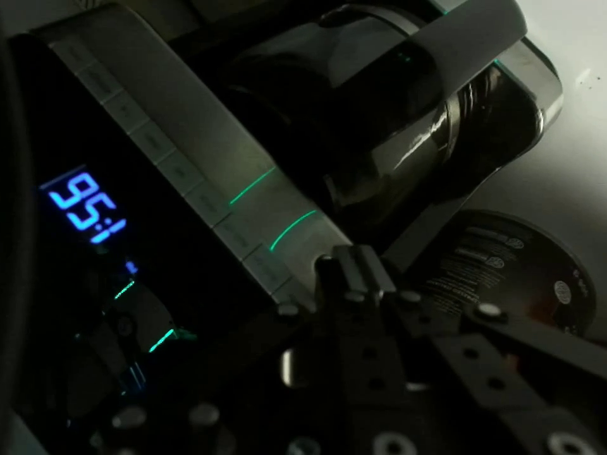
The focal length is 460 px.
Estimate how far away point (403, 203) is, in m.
0.302
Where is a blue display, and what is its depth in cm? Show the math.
Pixel: (81, 188)
Opposite edges: (62, 177), (111, 234)
Size in pixels = sqrt((111 - 62)**2 + (234 - 177)**2) = 75 px
Physical size ~ 2.7 cm
Distance from the camera = focal length * physical size / size in pixels = 460 * 2.7 / 75 = 16.6 cm
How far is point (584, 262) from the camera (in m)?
0.367
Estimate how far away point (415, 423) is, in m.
0.075
